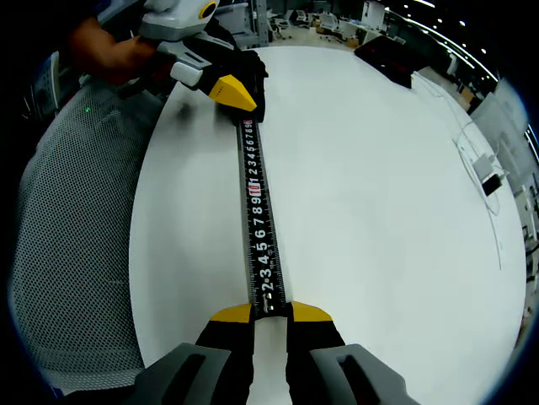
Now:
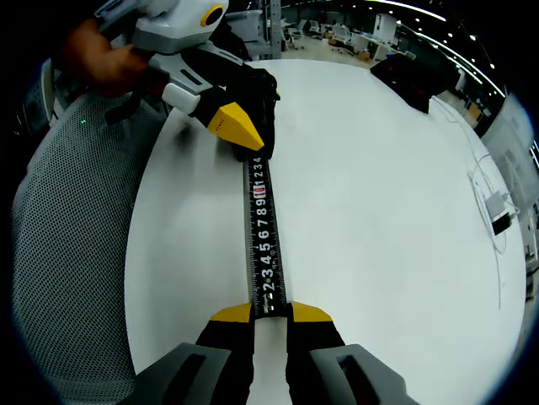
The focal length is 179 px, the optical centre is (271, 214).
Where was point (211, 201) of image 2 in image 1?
[212, 161]
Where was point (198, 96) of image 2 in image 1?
[201, 71]
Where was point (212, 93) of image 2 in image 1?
[212, 68]
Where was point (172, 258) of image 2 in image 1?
[177, 214]
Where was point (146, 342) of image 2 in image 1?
[149, 304]
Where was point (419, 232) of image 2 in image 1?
[406, 182]
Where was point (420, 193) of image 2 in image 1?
[404, 150]
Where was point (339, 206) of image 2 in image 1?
[327, 158]
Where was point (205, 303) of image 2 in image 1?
[208, 250]
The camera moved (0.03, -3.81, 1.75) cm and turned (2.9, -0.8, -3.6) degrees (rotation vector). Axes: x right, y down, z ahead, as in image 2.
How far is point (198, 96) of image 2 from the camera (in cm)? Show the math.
Same point in image 1: (201, 71)
Lens distortion: too large to triangulate
Depth ≈ 11.8 cm
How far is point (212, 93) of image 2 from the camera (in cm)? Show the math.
Same point in image 1: (212, 68)
Lens distortion: too large to triangulate
Depth ≈ 12.5 cm
